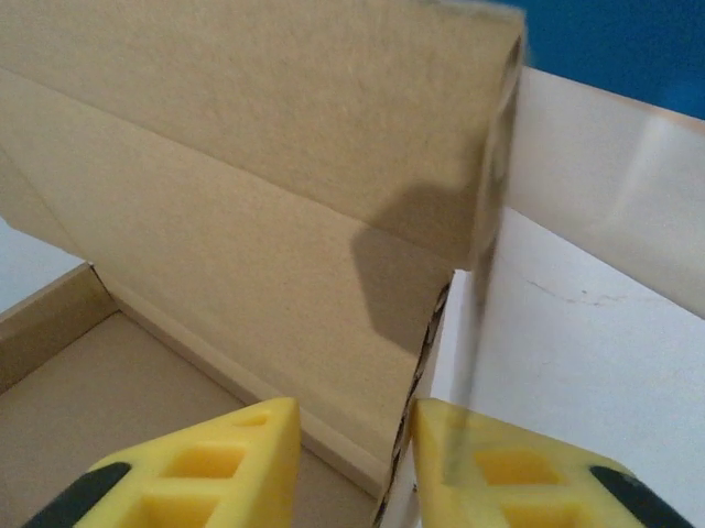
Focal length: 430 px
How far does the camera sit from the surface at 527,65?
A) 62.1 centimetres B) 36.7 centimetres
B) 36.7 centimetres

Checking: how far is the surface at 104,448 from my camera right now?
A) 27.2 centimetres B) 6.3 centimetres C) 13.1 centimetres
A) 27.2 centimetres

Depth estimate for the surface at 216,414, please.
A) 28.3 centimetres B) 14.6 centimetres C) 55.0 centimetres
A) 28.3 centimetres

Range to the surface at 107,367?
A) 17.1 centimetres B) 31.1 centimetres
B) 31.1 centimetres

